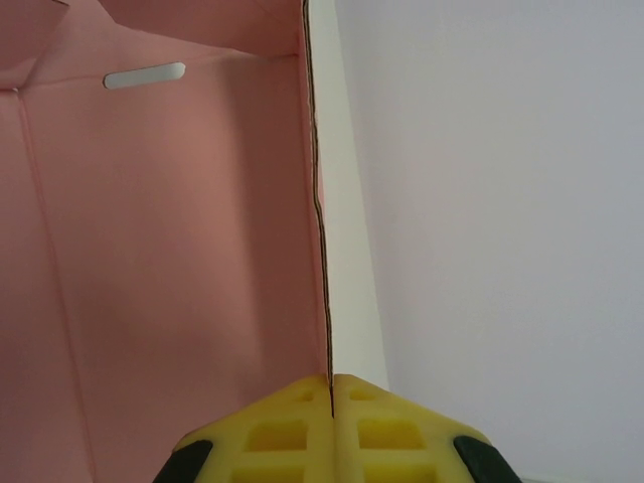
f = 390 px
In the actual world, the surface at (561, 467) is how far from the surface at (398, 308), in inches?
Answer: 12.2 inches
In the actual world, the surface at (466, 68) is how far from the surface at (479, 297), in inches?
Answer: 10.9 inches
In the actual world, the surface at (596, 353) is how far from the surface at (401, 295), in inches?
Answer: 9.4 inches
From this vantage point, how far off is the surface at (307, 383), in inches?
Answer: 3.4 inches
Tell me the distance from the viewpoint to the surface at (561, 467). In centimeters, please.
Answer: 53.4 centimeters
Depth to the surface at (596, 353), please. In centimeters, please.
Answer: 46.4 centimeters
